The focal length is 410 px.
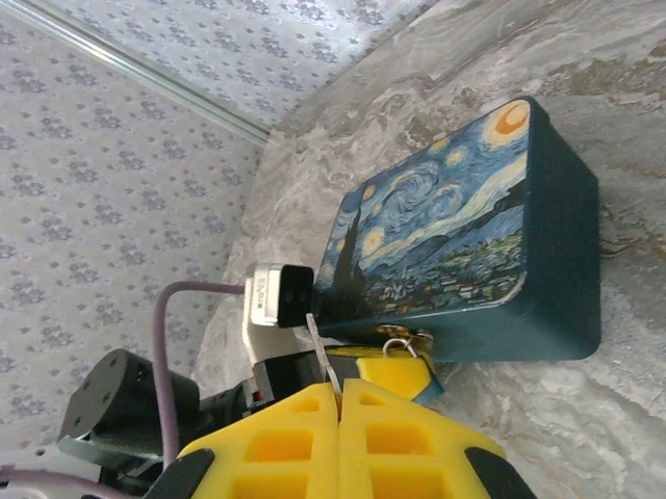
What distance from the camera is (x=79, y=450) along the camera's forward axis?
25.0cm

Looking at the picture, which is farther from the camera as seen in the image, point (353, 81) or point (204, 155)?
point (204, 155)

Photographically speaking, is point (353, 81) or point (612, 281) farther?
point (353, 81)

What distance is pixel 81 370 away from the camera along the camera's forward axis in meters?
0.714

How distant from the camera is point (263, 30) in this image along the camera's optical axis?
2.135 feet

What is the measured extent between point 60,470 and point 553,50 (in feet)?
1.558

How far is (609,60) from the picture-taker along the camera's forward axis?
27.3cm

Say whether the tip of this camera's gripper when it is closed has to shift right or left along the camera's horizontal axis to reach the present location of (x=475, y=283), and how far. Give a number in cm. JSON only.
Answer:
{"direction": "right", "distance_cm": 6.4}

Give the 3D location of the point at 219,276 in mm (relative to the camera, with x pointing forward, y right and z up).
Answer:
(868, -246, -56)

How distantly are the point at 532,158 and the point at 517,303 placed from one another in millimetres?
73

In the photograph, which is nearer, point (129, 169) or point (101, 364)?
point (101, 364)

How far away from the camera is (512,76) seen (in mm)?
343

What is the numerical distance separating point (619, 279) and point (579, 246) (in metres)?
0.037

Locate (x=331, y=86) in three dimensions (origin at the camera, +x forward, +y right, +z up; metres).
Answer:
(0.676, -0.005, 0.272)

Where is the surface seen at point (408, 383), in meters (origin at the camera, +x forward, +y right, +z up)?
(0.225, 0.041, -0.074)

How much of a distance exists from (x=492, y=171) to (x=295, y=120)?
2.018 ft

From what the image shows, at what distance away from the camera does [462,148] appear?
0.239 m

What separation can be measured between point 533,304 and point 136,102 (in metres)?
0.856

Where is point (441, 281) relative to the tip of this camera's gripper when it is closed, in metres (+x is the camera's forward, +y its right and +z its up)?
(0.113, 0.053, 0.020)

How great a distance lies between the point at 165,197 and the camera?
32.36 inches

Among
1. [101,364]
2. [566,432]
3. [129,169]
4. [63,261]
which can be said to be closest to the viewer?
[566,432]

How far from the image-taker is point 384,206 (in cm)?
28.5

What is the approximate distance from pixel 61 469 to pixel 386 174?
1.008ft

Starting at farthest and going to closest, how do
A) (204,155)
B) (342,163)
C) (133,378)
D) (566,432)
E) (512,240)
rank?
1. (204,155)
2. (342,163)
3. (133,378)
4. (566,432)
5. (512,240)

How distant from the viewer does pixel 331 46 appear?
646 mm

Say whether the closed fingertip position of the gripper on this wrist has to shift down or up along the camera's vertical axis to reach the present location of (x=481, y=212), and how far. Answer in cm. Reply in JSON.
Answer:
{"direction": "up", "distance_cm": 5.4}

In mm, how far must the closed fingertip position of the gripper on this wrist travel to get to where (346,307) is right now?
176
